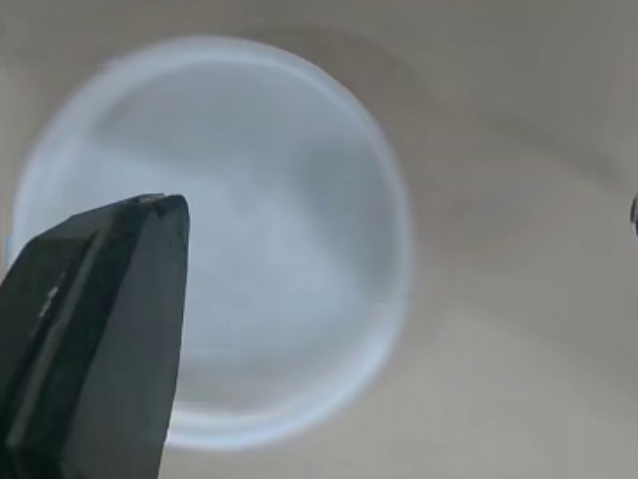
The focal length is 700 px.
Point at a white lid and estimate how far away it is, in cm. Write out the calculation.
Position in the image: (254, 242)
Edge pixels: (92, 77), (363, 387)
Apparent span = sqrt((363 - 92)^2 + (387 - 77)^2) = 412 px
Physical span: about 6.7 cm
Distance = focal length * physical span / apparent span = 700 * 6.7 / 412 = 11.4 cm
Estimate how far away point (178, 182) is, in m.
0.113
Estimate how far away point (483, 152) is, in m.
0.115
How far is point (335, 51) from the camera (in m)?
0.119
